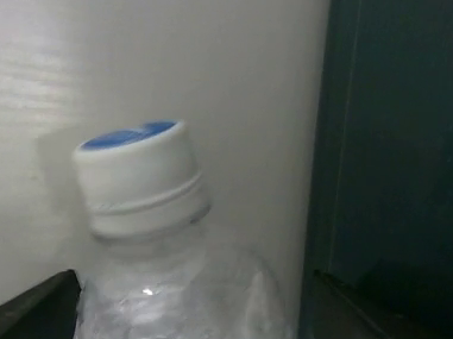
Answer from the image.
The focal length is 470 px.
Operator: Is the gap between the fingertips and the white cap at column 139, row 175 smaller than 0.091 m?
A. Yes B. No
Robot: A
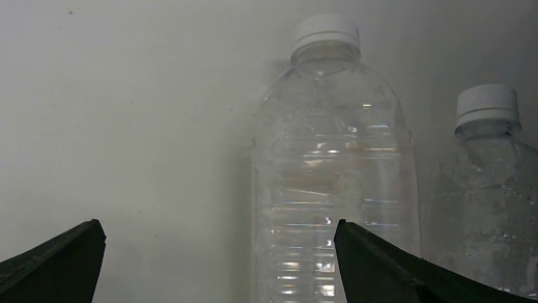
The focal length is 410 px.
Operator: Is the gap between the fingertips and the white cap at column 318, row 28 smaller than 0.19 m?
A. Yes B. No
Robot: A
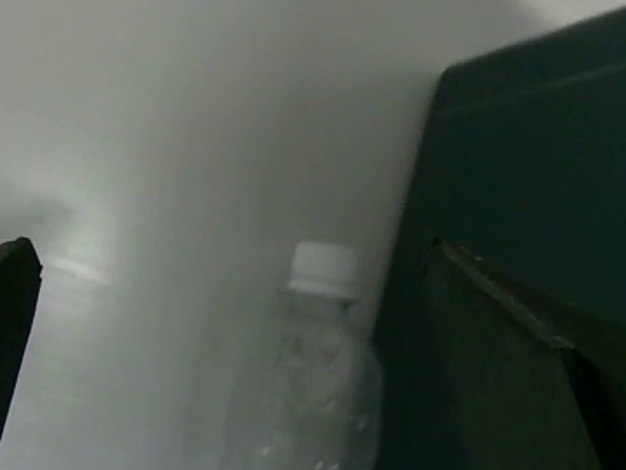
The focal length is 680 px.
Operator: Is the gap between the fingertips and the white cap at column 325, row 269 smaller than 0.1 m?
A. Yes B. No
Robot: B
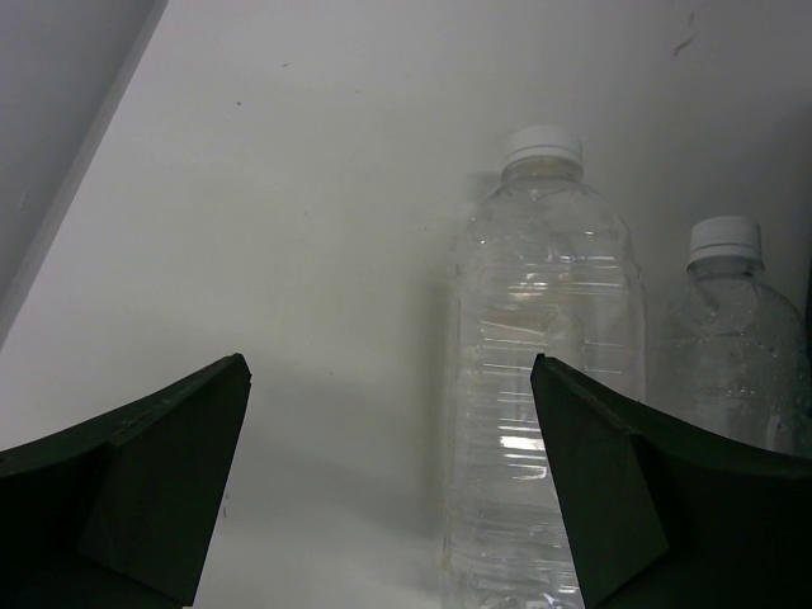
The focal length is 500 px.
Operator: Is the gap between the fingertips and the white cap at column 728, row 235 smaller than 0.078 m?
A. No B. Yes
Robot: A
